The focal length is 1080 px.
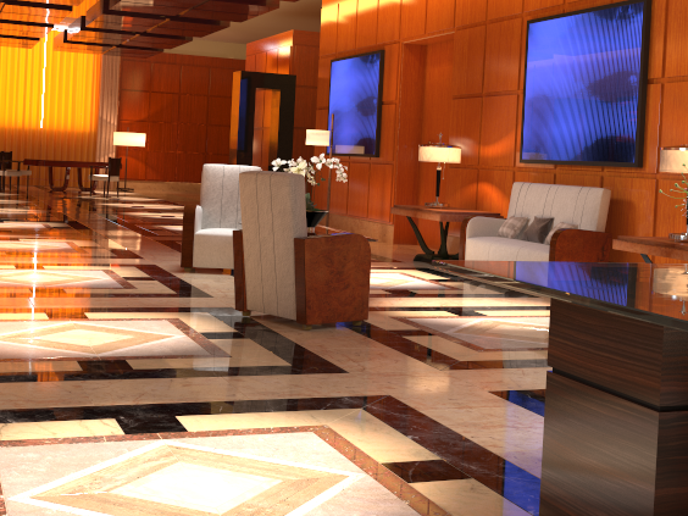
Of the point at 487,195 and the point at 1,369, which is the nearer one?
the point at 1,369

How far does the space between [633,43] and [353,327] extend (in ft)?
13.1

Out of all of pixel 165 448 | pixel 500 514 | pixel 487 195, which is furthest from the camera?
pixel 487 195

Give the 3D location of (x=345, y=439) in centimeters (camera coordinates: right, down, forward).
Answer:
(1, 68, 415)

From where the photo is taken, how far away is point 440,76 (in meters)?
13.6

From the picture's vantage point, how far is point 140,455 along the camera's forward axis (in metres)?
3.82

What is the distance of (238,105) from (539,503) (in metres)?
15.6

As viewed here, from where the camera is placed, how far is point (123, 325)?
21.7ft

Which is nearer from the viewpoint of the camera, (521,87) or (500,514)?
(500,514)

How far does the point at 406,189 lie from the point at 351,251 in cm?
744

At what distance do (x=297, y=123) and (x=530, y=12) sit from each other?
1012 centimetres

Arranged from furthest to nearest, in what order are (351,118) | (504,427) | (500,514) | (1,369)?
(351,118) > (1,369) > (504,427) > (500,514)

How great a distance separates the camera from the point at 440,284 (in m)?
9.64

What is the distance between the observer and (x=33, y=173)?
28233 millimetres

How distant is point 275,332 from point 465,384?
166 cm

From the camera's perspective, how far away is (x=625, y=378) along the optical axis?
9.05 feet

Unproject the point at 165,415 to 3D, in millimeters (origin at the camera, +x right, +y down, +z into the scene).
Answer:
(-713, 626, 4411)

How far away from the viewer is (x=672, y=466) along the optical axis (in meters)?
2.66

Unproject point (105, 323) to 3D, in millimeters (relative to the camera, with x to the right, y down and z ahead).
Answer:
(-1434, 391, 6612)

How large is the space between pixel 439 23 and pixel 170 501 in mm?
10280

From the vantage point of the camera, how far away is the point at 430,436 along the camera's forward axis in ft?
14.0

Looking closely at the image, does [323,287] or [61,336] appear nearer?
[61,336]

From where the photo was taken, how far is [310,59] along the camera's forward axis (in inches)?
810
